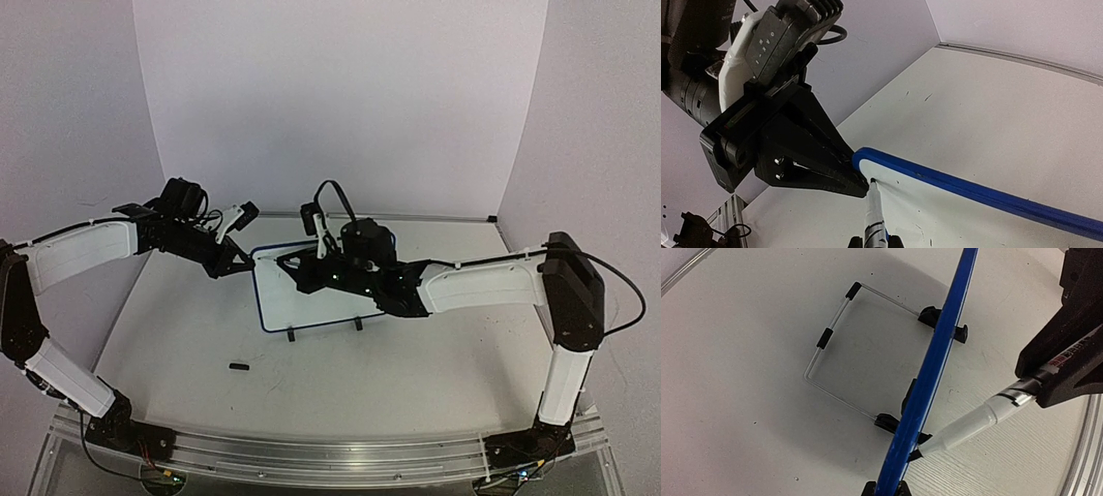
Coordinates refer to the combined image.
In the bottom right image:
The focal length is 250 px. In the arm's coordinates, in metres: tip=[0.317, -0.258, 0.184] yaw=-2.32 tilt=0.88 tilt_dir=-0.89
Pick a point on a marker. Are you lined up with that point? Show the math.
Marker: at (975, 422)
Going straight down, the gripper lands at: (861, 476)
Offset right in the image ≈ 0.026 m
Offset up in the image ≈ 0.024 m
Image right, in the arm's axes = (cos(yaw), sin(yaw)) = (cos(-2.32), sin(-2.32)) = (-0.681, -0.732)
Image up, in the arm's axes = (-sin(yaw), cos(yaw)) = (0.732, -0.681)
Move = offset right × image right + offset up × image up = 0.026 × (-0.681, -0.732) + 0.024 × (0.732, -0.681) = (0.000, -0.035) m
Goal = tip + move = (0.317, -0.258) + (0.000, -0.035) = (0.317, -0.293) m
Length of the move = √(0.000² + (-0.035)²) = 0.035 m
Lined up (within 0.02 m)? 0.035 ≥ 0.02, so no
